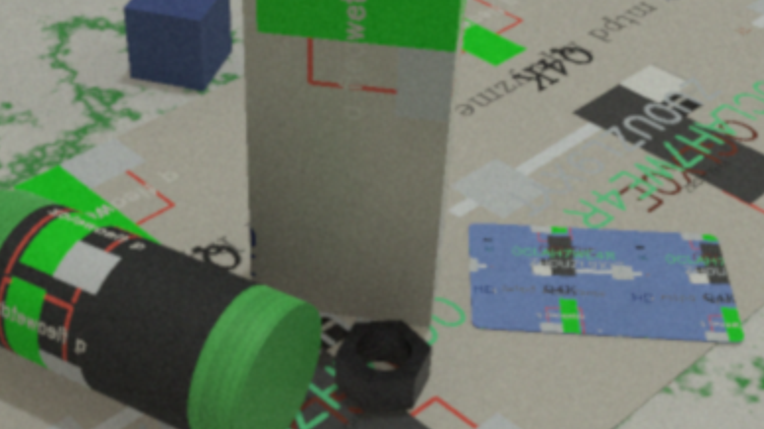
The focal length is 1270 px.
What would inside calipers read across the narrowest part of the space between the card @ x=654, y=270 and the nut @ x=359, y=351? 2.7 centimeters
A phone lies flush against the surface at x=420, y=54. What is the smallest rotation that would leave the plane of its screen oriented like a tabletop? 90 deg
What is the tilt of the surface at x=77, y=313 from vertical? 39 deg
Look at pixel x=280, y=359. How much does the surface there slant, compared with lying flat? 90 deg
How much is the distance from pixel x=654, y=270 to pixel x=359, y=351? 11.2 centimeters
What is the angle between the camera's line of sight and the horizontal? 38 deg
